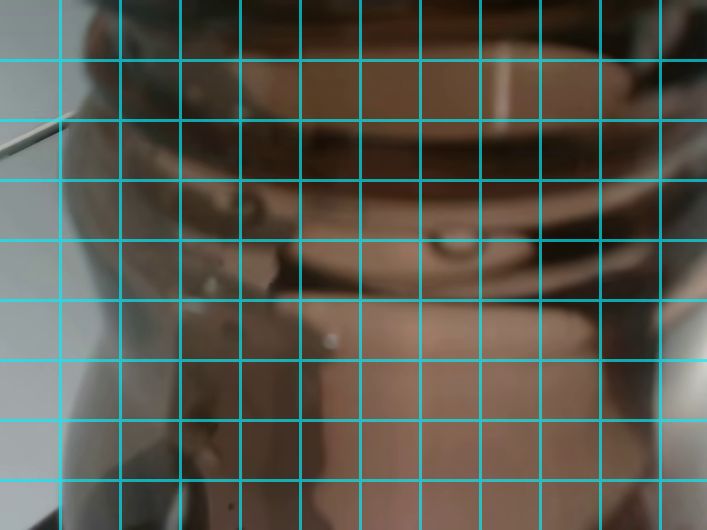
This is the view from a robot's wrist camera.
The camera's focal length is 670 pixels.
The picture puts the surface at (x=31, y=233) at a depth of 40.8 cm.
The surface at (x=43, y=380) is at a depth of 37.1 cm.
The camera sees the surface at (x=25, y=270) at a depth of 40.0 cm.
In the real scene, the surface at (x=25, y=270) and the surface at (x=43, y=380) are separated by 7.0 cm, point to point.
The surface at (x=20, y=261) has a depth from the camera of 40.1 cm.
